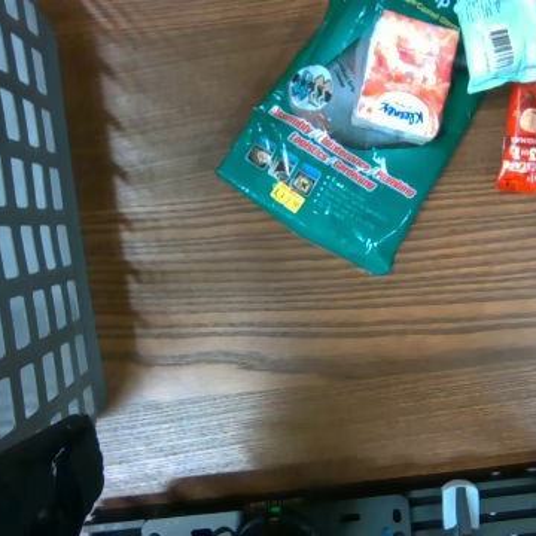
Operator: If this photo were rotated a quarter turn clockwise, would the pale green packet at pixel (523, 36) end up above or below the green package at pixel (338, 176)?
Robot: below
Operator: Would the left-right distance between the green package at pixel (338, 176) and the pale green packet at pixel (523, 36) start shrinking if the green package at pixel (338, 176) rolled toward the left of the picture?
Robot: no
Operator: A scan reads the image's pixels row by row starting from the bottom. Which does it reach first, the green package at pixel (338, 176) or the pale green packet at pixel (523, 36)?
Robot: the green package
